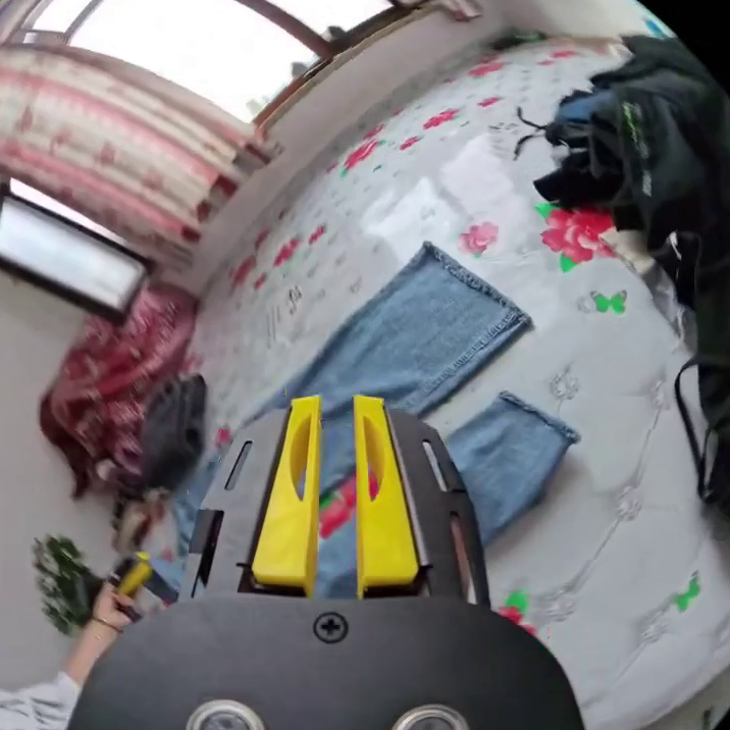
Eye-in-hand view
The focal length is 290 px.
Pixel [143, 538] is how far from pixel [365, 272]?
(A) 226.5cm
(B) 135.5cm
(B)
Pixel [428, 319] or pixel [88, 375], which one's closer?
(A) pixel [428, 319]
(B) pixel [88, 375]
(A)
How far are pixel [428, 319] and pixel [88, 375] from each other?
(A) 158.9cm
(B) 91.1cm
(C) 52.2cm
(A)
How far away does pixel [143, 538] sit from the point where this was shot?
(A) 153.4cm
(B) 83.7cm
(B)
Estimate how far from the lens pixel [526, 403] is.
(A) 31.3cm
(B) 10.0cm
(C) 17.7cm
(D) 55.4cm
(A)
How much is the distance from pixel [546, 437] to pixel [131, 513]?
(A) 271.2cm
(B) 144.5cm
(B)
